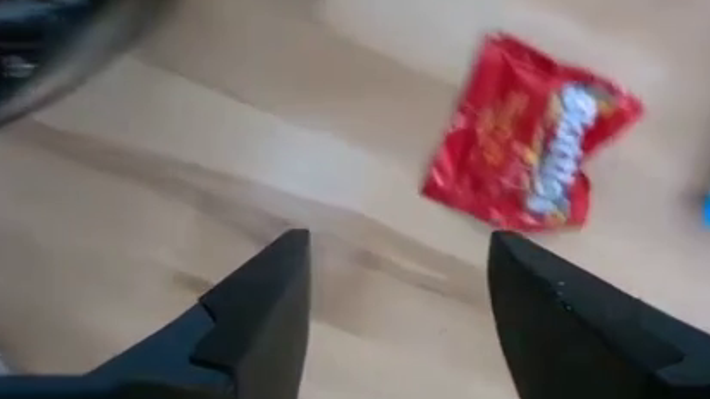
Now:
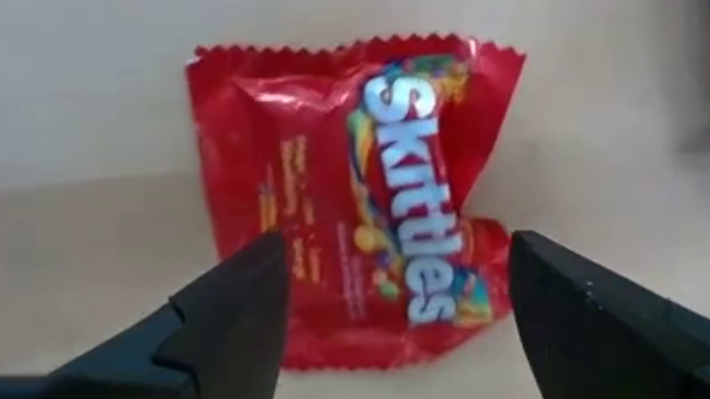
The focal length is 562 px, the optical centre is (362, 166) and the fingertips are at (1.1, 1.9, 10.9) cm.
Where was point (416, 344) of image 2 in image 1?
[522, 220]
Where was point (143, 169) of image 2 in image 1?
[435, 71]
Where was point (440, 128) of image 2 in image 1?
[592, 123]
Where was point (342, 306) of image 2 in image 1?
[496, 183]
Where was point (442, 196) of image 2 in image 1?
[577, 154]
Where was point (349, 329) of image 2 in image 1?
[492, 197]
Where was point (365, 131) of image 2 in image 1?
[555, 107]
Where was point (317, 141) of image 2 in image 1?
[531, 101]
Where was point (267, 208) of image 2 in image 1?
[487, 119]
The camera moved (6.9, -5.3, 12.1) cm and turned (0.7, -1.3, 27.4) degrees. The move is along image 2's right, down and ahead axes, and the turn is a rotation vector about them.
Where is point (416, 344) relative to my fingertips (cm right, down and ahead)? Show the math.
Same point in image 1: (522, 220)
Lens distortion: small
Corrected for the turn = (522, 220) rotated by (-0.7, 1.3, -27.4) degrees = (544, 144)
Shift in y = 144 - 344 = -200 px
Pixels from centre = 144 - 166 = -22 px
Depth = (focal length * move down - pixels from centre * move ahead) / shift = (562 * (-5.3) - (-22) * 12.1) / (-200) = (-2978.6 - (-266.2)) / (-200) = -2712.4 / (-200) = 13.6 cm
Right of the camera = (x - centre x) * depth / focal length = (416 - 362) * 13.6 / 562 = 1.3 cm
Down from the camera = (y - centre y) * depth / focal length = (344 - 166) * 13.6 / 562 = 4.3 cm
From the fingertips = (right, down, depth) - fingertips = (1.3, 4.3, 13.6) - (1.1, 1.9, 10.9) = (0.2, 2.4, 2.7) cm
Between the fingers? no
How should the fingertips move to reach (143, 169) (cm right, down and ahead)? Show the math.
Same point in image 1: (435, 71)
Lens distortion: small
Corrected for the turn = (435, 71) rotated by (-0.7, 1.3, -27.4) degrees = (397, 52)
Shift in x = 397 - 143 = 254 px
Pixels from centre = 397 - 362 = 35 px
Depth = (focal length * move right - pixels from centre * move ahead) / shift = (562 * 6.9 - 35 * 12.1) / 254 = (3877.8 - 423.5) / 254 = 3454.3 / 254 = 13.6 cm
Right of the camera = (x - centre x) * depth / focal length = (143 - 362) * 13.6 / 562 = -5.3 cm
Down from the camera = (y - centre y) * depth / focal length = (169 - 166) * 13.6 / 562 = 0.1 cm
From the fingertips = (right, down, depth) - fingertips = (-5.3, 0.1, 13.6) - (1.1, 1.9, 10.9) = (-6.4, -1.8, 2.7) cm
Between the fingers? no
